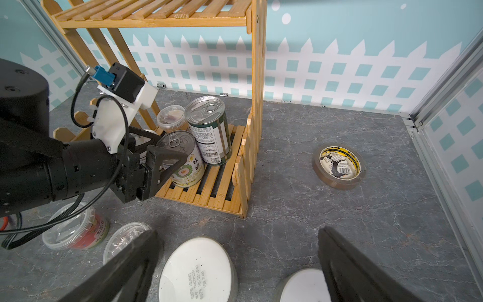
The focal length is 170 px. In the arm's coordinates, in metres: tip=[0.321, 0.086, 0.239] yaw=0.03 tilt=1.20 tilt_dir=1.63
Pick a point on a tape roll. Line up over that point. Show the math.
Tape roll: pixel (334, 157)
Where the gripper would land: (248, 287)
Error right in the picture ≈ 0.204 m
Error up in the picture ≈ 0.216 m
Picture right, in the arm's axes = (cos(yaw), sin(yaw)) = (cos(0.03), sin(0.03)) = (1.000, 0.030)
Picture up, in the arm's axes = (-sin(yaw), cos(yaw)) = (-0.030, 1.000)
Move = error right × picture right + error up × picture up = 0.204 × (1.000, 0.030) + 0.216 × (-0.030, 1.000) = (0.198, 0.222) m
Target = tip + move = (0.321, 0.086) + (0.198, 0.222) = (0.519, 0.308) m
Length of the move = √(0.198² + 0.222²) = 0.297 m
Already lined up (within 0.02 m)? 0.297 ≥ 0.02, so no
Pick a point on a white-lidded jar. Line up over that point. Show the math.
White-lidded jar: pixel (171, 118)
Where the gripper would land: (248, 287)
Error right in the picture ≈ -0.168 m
Error up in the picture ≈ 0.286 m
Picture right, in the arm's axes = (cos(yaw), sin(yaw)) = (cos(0.03), sin(0.03)) = (1.000, 0.030)
Picture up, in the arm's axes = (-sin(yaw), cos(yaw)) = (-0.030, 1.000)
Move = error right × picture right + error up × picture up = -0.168 × (1.000, 0.030) + 0.286 × (-0.030, 1.000) = (-0.177, 0.281) m
Target = tip + move = (0.321, 0.086) + (-0.177, 0.281) = (0.144, 0.367) m
Length of the move = √((-0.177)² + 0.281²) = 0.332 m
Already lined up (within 0.02 m)? 0.332 ≥ 0.02, so no
